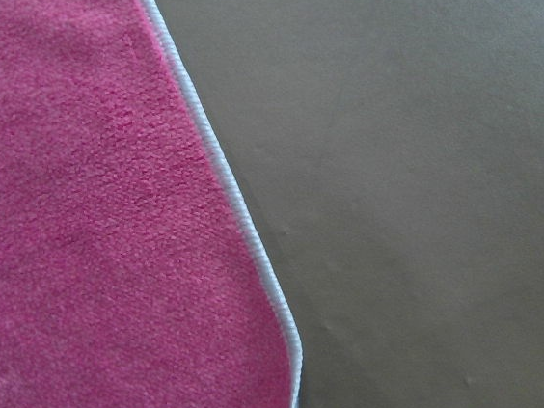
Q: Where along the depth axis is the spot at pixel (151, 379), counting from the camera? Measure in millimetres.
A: 176
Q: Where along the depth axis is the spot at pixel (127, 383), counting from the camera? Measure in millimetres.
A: 177
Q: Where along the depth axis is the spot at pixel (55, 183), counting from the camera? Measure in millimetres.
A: 185
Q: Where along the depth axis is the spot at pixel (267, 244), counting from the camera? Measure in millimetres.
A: 181
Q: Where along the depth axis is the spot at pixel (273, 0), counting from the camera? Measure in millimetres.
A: 191
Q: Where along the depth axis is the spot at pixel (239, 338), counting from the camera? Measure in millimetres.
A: 175
